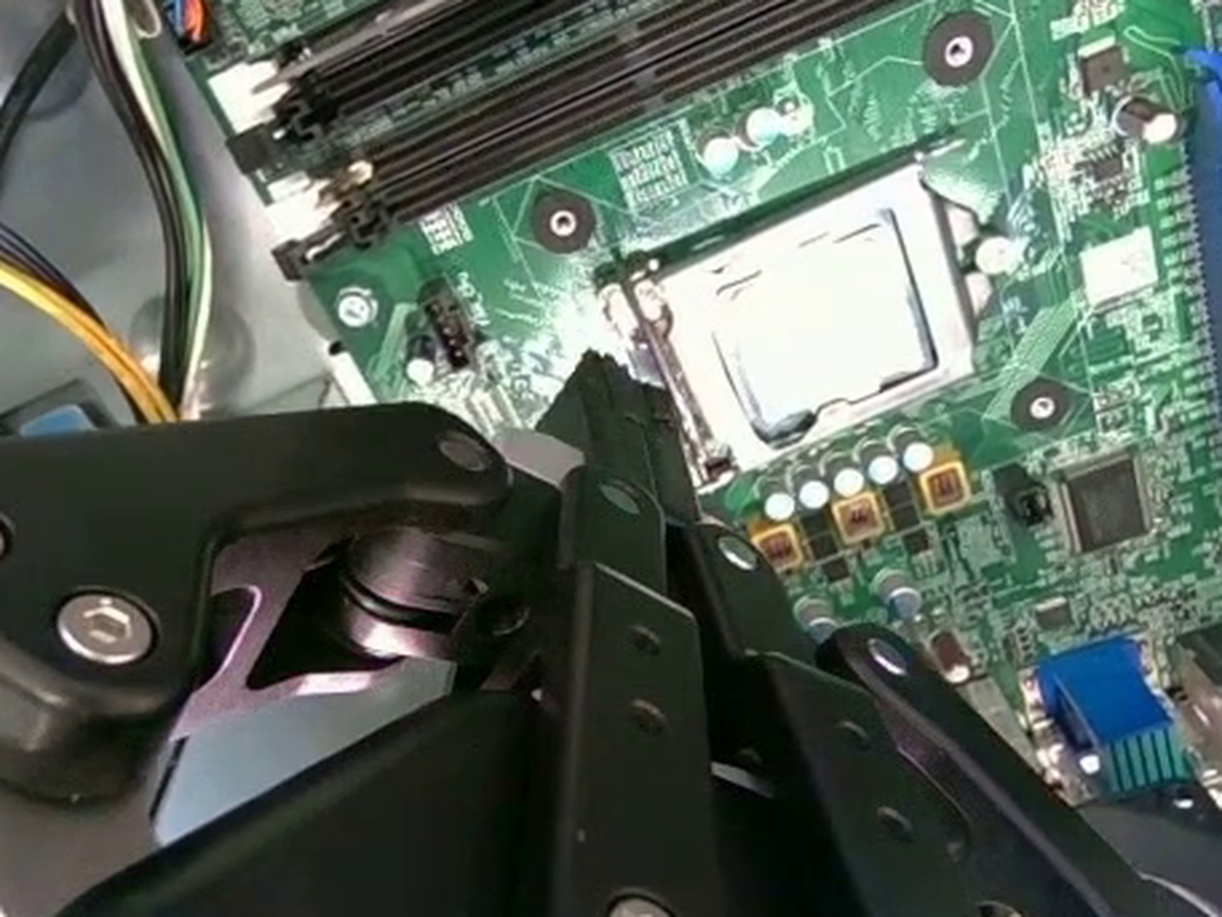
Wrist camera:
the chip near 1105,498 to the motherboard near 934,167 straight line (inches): 3
